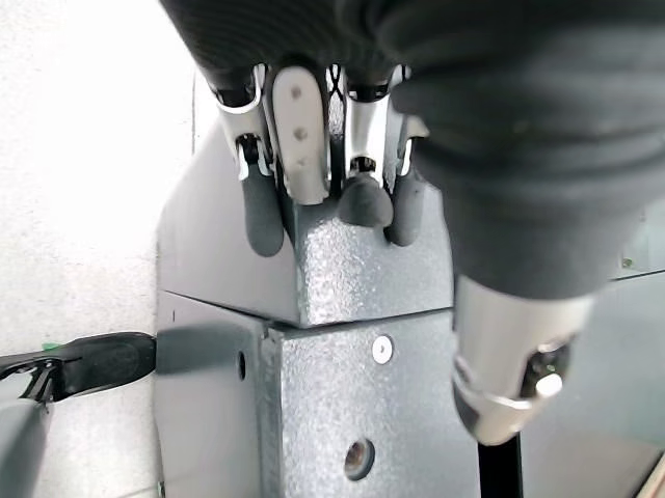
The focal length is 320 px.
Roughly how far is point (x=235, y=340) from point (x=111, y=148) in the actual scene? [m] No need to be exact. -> 0.49 meters.
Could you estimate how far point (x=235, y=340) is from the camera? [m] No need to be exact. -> 0.15 meters.
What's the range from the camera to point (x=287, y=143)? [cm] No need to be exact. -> 9 centimeters.
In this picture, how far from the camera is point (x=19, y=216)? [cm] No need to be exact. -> 44 centimeters.
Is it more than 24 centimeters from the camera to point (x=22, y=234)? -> Yep.
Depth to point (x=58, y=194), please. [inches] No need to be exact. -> 18 inches.
